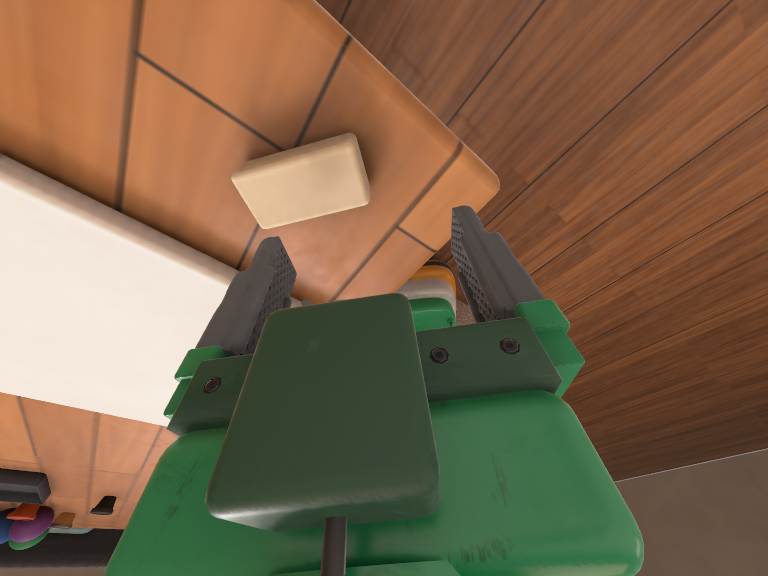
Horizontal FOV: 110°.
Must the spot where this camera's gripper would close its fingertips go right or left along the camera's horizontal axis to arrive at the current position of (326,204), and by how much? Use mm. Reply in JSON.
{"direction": "left", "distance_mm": 29}

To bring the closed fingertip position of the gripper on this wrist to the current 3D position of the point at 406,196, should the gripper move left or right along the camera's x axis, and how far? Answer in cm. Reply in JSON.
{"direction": "right", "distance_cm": 2.6}

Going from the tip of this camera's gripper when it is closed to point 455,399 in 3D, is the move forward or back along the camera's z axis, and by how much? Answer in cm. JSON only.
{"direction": "back", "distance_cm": 9.3}

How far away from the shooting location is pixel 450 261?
4.013 ft

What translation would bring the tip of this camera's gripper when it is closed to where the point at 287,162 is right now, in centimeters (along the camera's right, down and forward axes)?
(-4.8, -4.8, 0.4)

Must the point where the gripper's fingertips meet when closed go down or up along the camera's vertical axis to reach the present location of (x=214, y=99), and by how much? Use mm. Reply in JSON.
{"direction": "up", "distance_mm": 86}

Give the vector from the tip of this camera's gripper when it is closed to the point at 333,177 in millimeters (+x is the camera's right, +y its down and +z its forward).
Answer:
(-22, -42, 10)

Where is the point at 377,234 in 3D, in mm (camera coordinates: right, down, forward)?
(-5, -45, 226)

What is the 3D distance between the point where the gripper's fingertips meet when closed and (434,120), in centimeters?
9.5

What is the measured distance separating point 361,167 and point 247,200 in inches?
3.01

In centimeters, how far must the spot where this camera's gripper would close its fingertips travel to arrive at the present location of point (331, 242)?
8.3

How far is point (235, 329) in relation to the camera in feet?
0.331

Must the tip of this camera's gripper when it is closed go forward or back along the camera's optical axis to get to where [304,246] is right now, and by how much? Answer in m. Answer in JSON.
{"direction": "forward", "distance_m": 0.075}

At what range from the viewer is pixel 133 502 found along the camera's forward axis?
2.777 ft

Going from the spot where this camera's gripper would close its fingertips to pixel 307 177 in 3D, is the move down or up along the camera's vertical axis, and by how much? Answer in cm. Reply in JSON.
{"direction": "up", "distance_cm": 4.2}

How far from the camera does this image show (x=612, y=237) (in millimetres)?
1162

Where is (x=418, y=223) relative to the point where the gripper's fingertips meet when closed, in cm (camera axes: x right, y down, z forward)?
(3.7, -2.6, 6.4)

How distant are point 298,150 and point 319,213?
0.039m

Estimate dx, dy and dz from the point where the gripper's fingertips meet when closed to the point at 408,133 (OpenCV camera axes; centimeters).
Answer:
(2.5, -7.5, 2.0)

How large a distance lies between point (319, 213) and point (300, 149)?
0.130 ft
